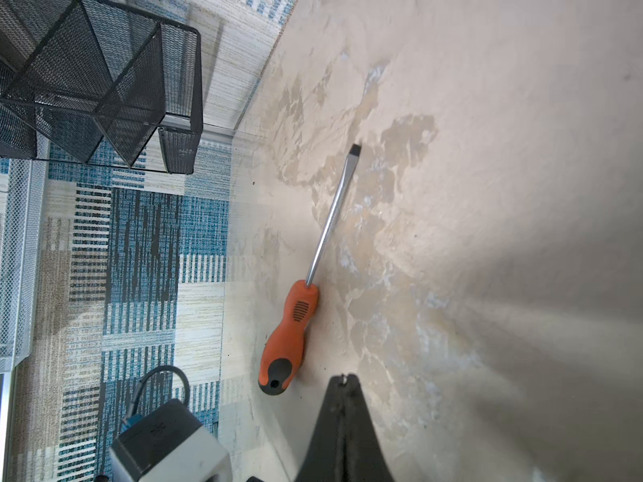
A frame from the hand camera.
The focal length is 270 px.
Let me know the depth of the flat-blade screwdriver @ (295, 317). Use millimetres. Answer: 204mm
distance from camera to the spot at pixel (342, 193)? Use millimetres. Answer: 174mm
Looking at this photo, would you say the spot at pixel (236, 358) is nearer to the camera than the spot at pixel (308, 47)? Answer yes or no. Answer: no
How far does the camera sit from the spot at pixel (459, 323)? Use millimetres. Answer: 98mm
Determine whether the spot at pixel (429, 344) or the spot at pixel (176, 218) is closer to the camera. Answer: the spot at pixel (429, 344)
